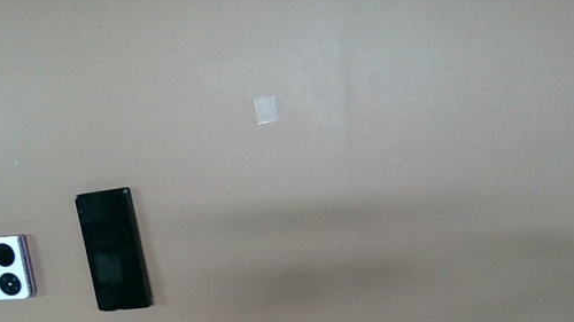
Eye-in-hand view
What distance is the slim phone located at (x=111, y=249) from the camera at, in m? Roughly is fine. 0.57 metres.
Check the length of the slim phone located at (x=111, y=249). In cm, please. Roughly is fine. 15 centimetres.
